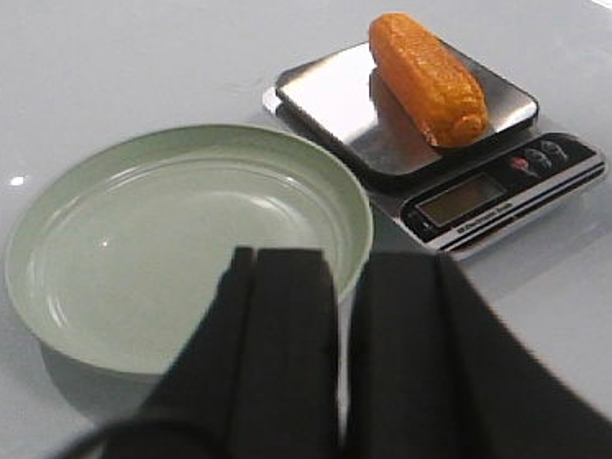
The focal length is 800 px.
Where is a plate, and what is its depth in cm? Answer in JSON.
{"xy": [122, 248], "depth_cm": 46.3}
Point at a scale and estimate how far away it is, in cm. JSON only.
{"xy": [458, 199], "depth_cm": 47.2}
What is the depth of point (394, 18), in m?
0.550
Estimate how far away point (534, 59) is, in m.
0.651
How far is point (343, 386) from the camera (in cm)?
23.9
